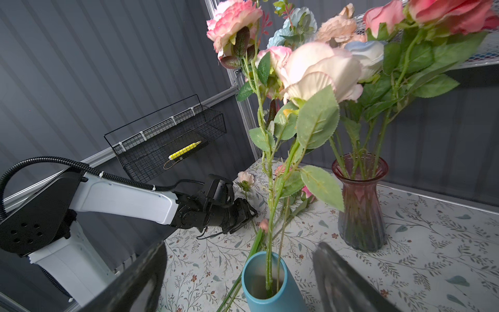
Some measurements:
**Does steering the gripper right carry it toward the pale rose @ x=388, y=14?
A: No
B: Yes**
B

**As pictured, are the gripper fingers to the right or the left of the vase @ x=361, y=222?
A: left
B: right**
A

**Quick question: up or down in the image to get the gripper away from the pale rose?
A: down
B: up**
A

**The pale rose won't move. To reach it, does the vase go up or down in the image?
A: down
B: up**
B

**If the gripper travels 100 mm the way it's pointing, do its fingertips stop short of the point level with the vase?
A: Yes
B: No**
A

